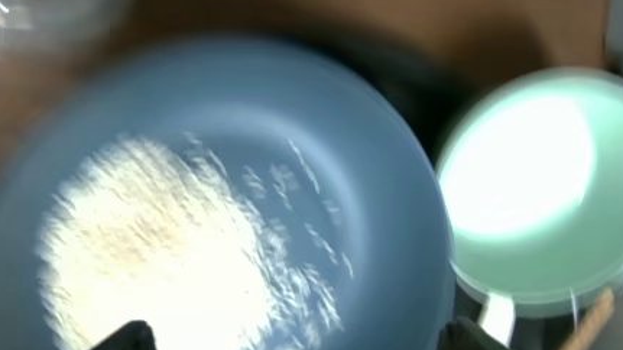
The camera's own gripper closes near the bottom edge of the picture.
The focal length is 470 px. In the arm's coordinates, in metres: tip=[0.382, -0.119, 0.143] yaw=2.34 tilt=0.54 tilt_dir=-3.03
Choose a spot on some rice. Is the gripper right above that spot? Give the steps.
Rice: at (165, 255)
Where the gripper would land: (196, 237)
Offset right in the image ≈ -0.014 m
Offset up in the image ≈ -0.007 m
Image right, in the arm's axes = (cos(yaw), sin(yaw)) = (cos(2.34), sin(2.34)) = (-0.696, 0.718)
Image up, in the arm's axes = (-sin(yaw), cos(yaw)) = (-0.718, -0.696)
Move = offset right · image right + offset up · image up = -0.014 · (-0.696, 0.718) + (-0.007) · (-0.718, -0.696) = (0.015, -0.005) m
New position = tip + move = (0.382, -0.119) + (0.015, -0.005) = (0.397, -0.124) m
Length of the move = √(0.015² + (-0.005)²) = 0.016 m
Lined up (within 0.02 m)? 0.016 < 0.02, so yes
